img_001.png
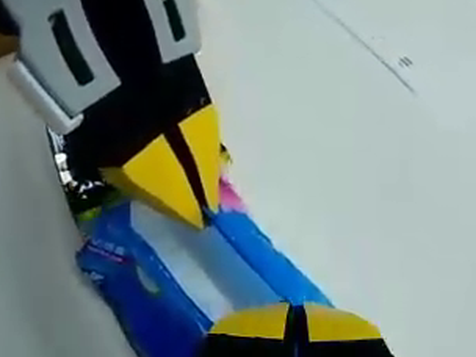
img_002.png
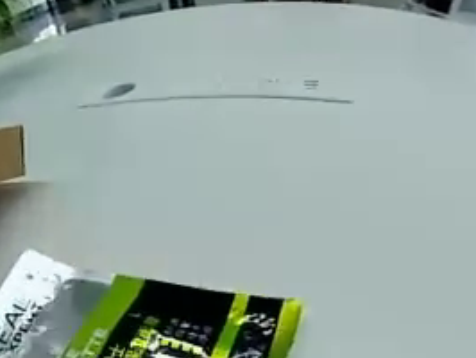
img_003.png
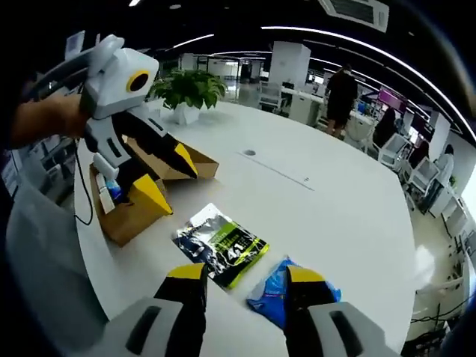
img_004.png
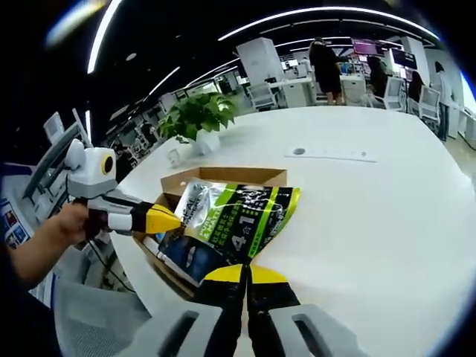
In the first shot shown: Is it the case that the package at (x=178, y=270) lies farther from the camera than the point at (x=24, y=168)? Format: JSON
{"value": false}
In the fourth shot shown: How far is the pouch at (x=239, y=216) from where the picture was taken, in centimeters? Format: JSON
{"value_cm": 15.3}
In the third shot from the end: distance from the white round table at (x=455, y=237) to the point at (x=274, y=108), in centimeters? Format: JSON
{"value_cm": 19.0}
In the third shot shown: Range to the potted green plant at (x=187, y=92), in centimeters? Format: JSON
{"value_cm": 63.7}
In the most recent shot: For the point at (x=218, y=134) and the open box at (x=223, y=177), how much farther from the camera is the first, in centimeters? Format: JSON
{"value_cm": 49.4}
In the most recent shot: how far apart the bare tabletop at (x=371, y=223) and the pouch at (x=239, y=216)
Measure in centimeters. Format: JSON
{"value_cm": 25.7}
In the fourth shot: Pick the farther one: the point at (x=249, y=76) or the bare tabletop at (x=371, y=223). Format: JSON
{"value": "point at (x=249, y=76)"}
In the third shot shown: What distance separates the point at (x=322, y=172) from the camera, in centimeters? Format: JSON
{"value_cm": 49.5}
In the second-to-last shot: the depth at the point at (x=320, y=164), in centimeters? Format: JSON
{"value_cm": 53.7}
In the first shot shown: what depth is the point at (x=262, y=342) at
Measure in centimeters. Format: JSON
{"value_cm": 8.2}
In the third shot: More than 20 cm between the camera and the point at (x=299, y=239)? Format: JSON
{"value": true}
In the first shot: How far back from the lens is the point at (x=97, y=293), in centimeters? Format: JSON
{"value_cm": 18.3}
